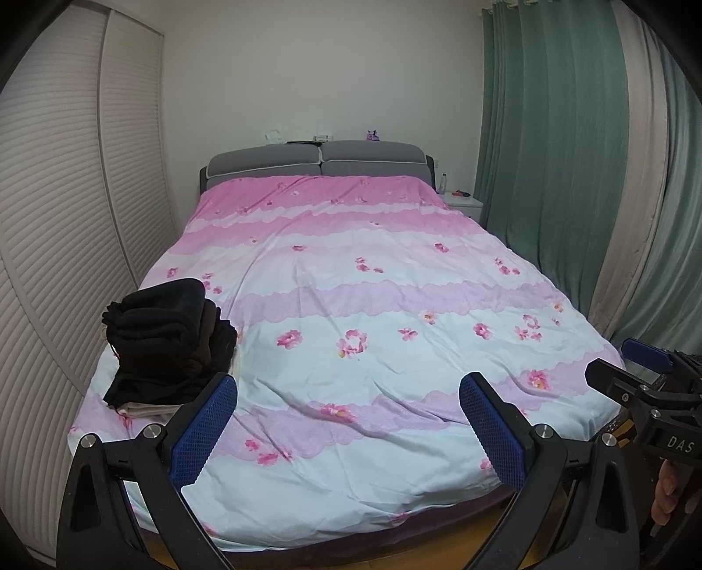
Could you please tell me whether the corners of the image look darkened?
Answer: Yes, the corners are dark.
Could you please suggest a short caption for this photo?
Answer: Folded dark clothes on a floral bed
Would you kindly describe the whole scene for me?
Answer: A bed with a pink, white and lilac floral cover and a grey headboard fills most of a bedroom, with a stack of dark folded fabric on its left side. Pale sliding doors stand on the left, and green and beige curtains hang on the right. Black gripper jaws with blue pads reach in from the bottom, and another gripper and part of a hand are visible at the right edge.
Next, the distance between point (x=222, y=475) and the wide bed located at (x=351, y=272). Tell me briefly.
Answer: My estimate is 69.2 centimeters.
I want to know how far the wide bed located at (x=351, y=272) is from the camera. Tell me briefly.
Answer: The camera is 87.8 centimeters from the wide bed located at (x=351, y=272).
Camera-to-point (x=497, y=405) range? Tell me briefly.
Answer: Somewhere near 8.1 centimeters.
